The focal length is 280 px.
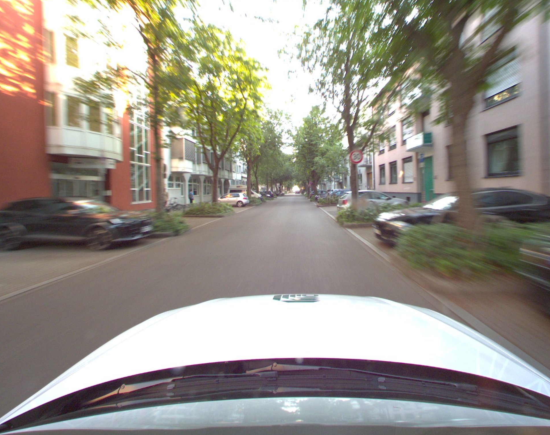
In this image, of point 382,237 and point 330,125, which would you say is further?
point 330,125

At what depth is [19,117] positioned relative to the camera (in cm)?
1195

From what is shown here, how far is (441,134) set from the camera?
15235mm

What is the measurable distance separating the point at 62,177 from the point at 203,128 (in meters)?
8.09

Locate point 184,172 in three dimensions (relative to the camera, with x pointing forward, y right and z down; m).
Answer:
(26.55, -8.41, -4.27)

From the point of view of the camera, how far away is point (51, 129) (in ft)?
43.3

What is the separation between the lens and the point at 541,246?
2.83 m

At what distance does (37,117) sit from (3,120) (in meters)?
1.53

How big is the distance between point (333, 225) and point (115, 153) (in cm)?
1259

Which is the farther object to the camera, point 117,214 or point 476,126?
point 476,126

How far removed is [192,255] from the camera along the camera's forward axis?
7066mm

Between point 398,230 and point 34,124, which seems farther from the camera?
point 34,124

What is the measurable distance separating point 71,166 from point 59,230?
7.82 metres

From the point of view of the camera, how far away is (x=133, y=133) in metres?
20.1

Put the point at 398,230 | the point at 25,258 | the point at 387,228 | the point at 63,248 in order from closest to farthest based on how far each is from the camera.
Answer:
the point at 398,230 → the point at 387,228 → the point at 25,258 → the point at 63,248

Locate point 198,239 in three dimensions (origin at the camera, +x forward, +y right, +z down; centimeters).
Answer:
(951, -249, 69)

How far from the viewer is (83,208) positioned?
341 inches

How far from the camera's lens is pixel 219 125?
13.3m

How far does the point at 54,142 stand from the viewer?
13268 millimetres

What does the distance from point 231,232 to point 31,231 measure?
5.83m

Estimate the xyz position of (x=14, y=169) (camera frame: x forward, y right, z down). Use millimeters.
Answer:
(11879, -10525, -1969)

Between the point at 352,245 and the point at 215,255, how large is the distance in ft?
11.8

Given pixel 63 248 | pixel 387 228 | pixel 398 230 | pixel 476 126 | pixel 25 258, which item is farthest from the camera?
pixel 476 126
